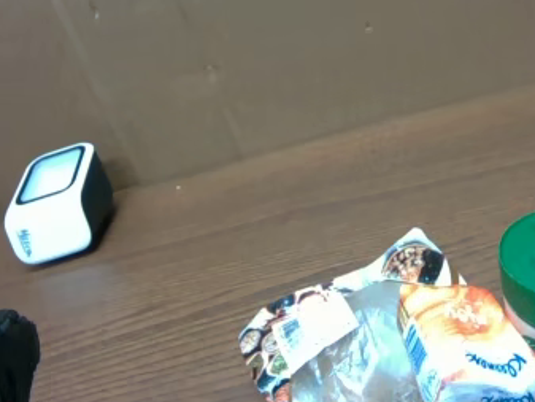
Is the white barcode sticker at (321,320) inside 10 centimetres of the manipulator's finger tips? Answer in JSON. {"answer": false}
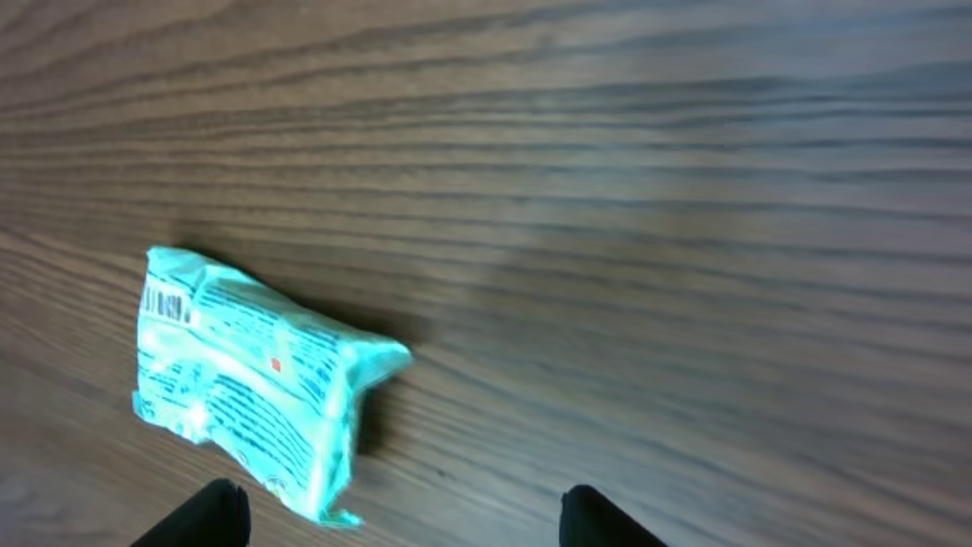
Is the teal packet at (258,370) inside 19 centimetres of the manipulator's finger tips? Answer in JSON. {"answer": true}
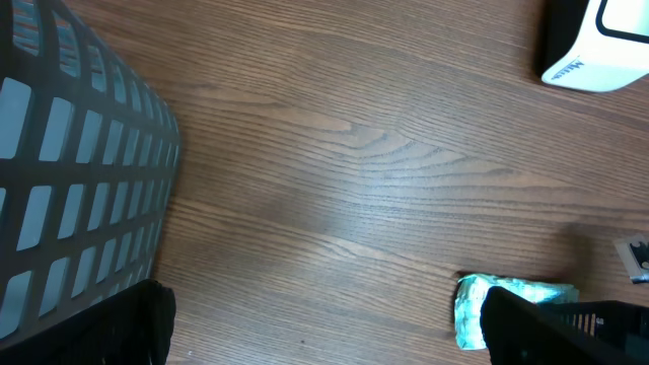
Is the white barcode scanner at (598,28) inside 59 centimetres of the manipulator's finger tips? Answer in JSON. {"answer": true}
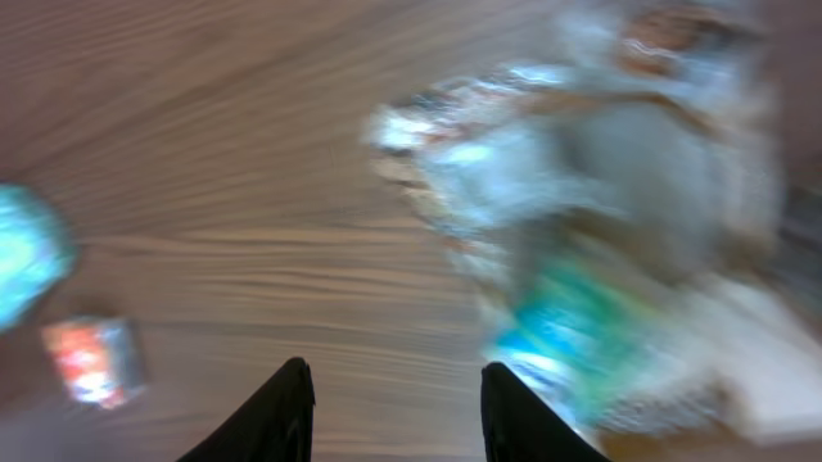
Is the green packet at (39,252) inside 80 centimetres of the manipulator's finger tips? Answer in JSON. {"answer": true}
